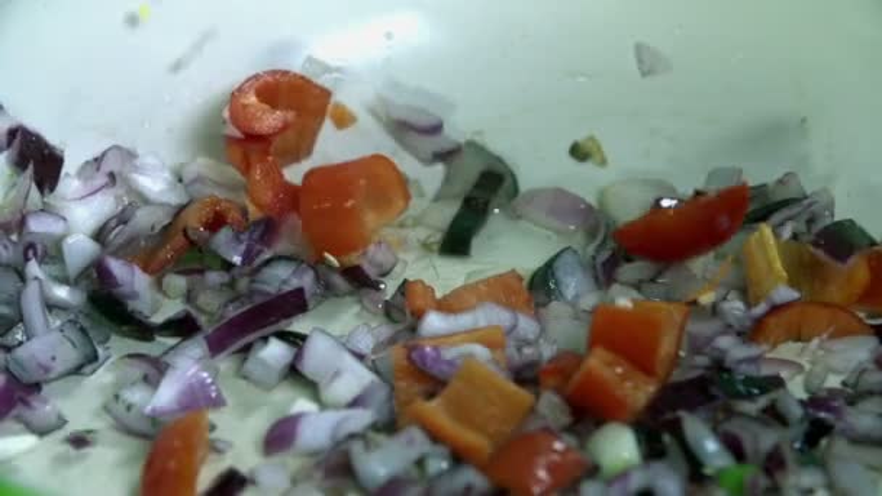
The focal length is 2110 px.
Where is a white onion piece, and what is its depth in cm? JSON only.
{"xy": [479, 321], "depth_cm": 43.7}
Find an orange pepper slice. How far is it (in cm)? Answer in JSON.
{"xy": [475, 412], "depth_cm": 41.0}
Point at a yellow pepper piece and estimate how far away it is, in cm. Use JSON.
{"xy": [823, 274], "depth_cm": 44.8}
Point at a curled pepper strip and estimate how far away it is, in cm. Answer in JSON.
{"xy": [186, 228], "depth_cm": 46.3}
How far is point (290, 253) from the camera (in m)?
0.465
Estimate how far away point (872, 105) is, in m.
0.481
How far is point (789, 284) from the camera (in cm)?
45.1
